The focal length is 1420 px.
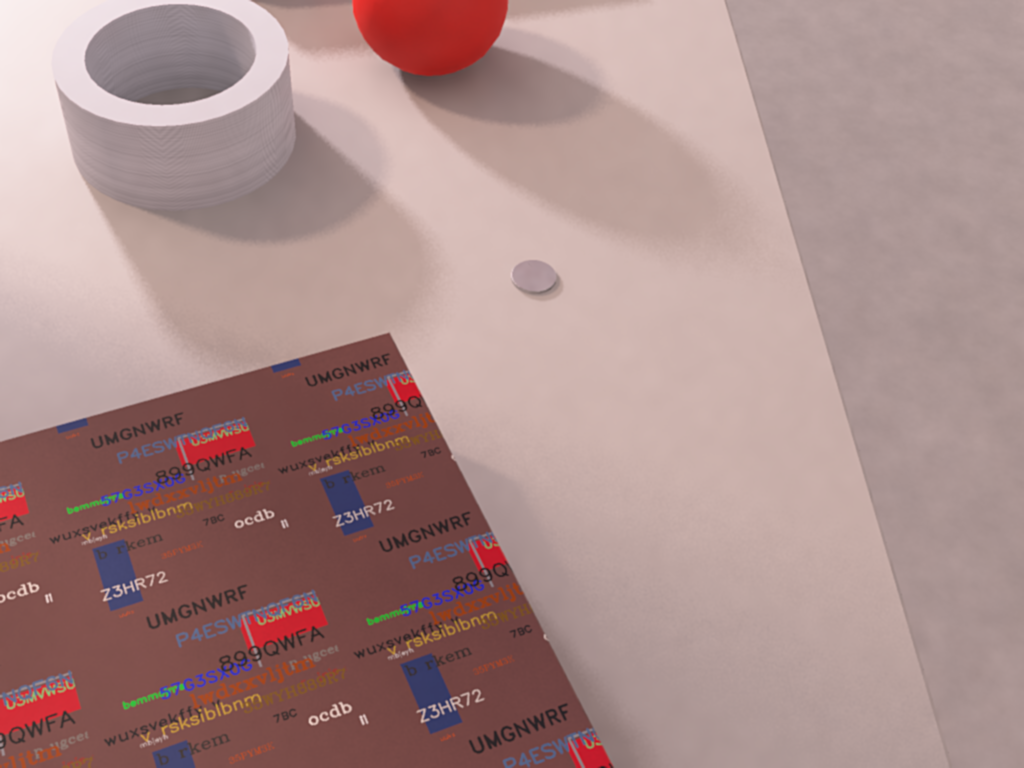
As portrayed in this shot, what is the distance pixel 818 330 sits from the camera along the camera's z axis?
1.990 feet

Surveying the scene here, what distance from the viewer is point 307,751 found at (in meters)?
0.410

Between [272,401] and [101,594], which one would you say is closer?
[101,594]

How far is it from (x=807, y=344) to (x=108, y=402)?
0.289m

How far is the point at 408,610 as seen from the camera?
44.3cm

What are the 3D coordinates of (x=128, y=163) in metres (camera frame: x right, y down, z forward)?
(-0.168, -0.096, 0.619)

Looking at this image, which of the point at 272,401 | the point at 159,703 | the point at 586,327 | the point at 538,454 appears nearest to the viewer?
the point at 159,703

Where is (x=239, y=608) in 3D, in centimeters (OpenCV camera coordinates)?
(-8.5, 7.0, 44.1)

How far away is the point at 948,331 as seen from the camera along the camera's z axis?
69.64 inches

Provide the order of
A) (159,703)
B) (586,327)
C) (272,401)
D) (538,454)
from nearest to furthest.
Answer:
(159,703) < (272,401) < (538,454) < (586,327)

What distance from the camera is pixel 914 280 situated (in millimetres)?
1827

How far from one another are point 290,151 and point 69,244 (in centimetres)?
11.1

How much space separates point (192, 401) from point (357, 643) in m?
0.115

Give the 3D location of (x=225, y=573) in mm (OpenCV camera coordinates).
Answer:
(-91, 60, 449)

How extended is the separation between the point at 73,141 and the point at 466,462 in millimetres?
243

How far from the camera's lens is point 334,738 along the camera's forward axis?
0.413 meters

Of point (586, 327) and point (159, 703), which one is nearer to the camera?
point (159, 703)

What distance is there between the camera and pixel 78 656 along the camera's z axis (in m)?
0.427

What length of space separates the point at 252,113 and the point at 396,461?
8.40 inches

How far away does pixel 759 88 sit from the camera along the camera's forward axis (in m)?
2.081

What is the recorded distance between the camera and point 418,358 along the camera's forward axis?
58.6 cm

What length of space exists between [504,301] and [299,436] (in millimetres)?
151
